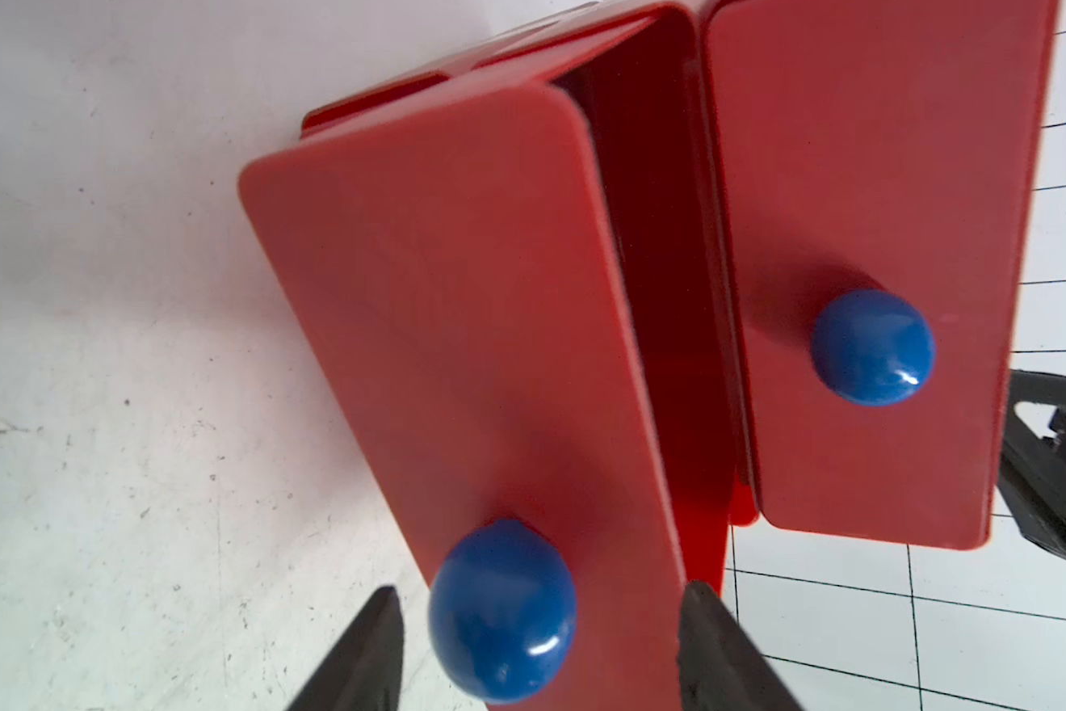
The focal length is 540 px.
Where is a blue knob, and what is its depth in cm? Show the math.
Pixel: (501, 595)
Endpoints: (438, 570), (566, 655)
Size in the image = √((566 − 438)² + (655 − 570)²) = 154 px
Physical size ≈ 2.8 cm
Distance from the camera = focal length × physical size / size in the image = 540 × 2.8 / 154 = 9.8 cm
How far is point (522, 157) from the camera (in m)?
0.08
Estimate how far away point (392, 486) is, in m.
0.12
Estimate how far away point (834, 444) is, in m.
0.18
